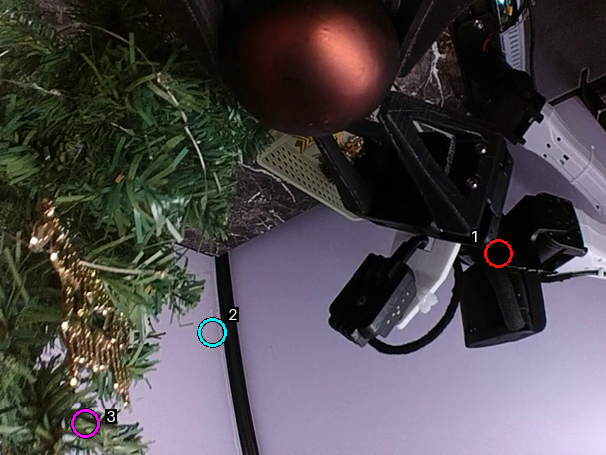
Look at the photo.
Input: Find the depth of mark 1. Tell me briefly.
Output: The camera is 235 mm from mark 1.
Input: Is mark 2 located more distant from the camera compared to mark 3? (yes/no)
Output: Yes.
